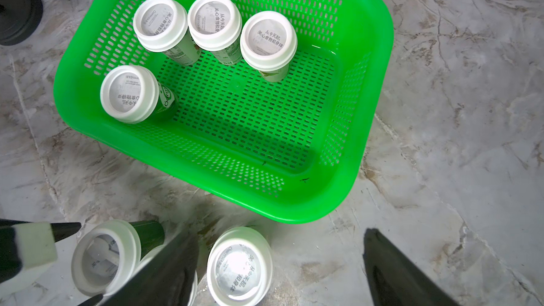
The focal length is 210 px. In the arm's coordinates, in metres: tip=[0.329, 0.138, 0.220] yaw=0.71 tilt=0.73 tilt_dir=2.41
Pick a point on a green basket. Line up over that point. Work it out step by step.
Green basket: at (380, 42)
Spot straight below the gripper: (293, 209)
Error right in the picture ≈ 0.096 m
Error up in the picture ≈ 0.164 m
Picture right, in the arm's axes = (cos(yaw), sin(yaw)) = (cos(0.71), sin(0.71)) = (0.758, 0.652)
Picture up, in the arm's axes = (-sin(yaw), cos(yaw)) = (-0.652, 0.758)
Move = error right × picture right + error up × picture up = 0.096 × (0.758, 0.652) + 0.164 × (-0.652, 0.758) = (-0.034, 0.187) m
New position = tip + move = (0.329, 0.138) + (-0.034, 0.187) = (0.295, 0.325) m
Length of the move = √((-0.034)² + 0.187²) = 0.190 m
Already lined up (within 0.02 m)? 0.190 ≥ 0.02, so no
